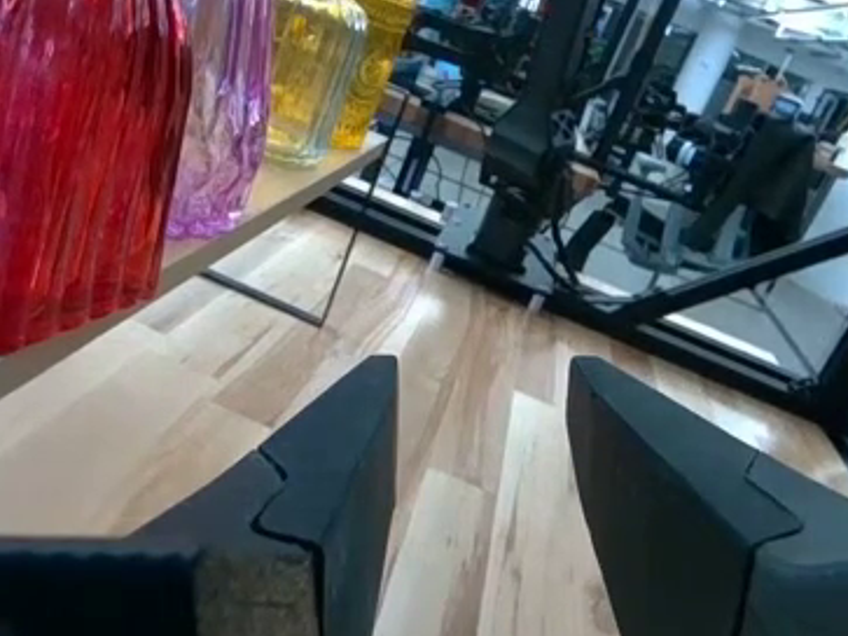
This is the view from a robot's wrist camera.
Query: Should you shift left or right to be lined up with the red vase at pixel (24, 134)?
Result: Left.
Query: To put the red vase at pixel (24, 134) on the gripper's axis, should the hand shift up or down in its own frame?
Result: Up.
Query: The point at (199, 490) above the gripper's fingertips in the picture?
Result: No.
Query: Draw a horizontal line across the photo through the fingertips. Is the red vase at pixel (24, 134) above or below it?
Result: Above.
